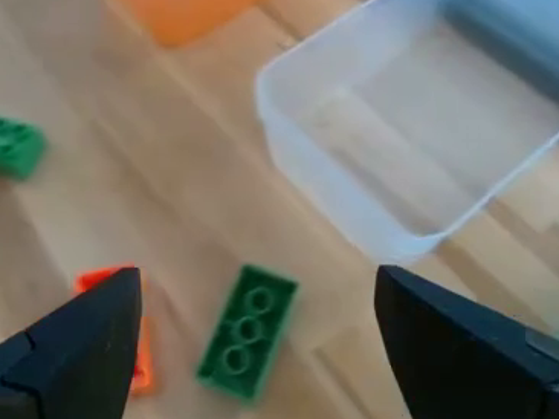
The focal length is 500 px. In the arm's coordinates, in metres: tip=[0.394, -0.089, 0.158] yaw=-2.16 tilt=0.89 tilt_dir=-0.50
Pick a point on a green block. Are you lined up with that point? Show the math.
Green block: at (240, 355)
Spot straight below the gripper: (270, 399)
Offset right in the picture ≈ -0.013 m
Offset up in the picture ≈ 0.018 m
Picture right, in the arm's axes = (cos(yaw), sin(yaw)) = (cos(-2.16), sin(-2.16)) = (-0.556, -0.831)
Picture up, in the arm's axes = (-sin(yaw), cos(yaw)) = (0.831, -0.556)
Move = offset right * picture right + offset up * picture up = -0.013 * (-0.556, -0.831) + 0.018 * (0.831, -0.556) = (0.022, 0.001) m
New position = tip + move = (0.394, -0.089) + (0.022, 0.001) = (0.416, -0.088) m
Length of the move = sqrt(0.022^2 + 0.001^2) = 0.022 m
Lined up (within 0.02 m)? 0.022 >= 0.02, so no
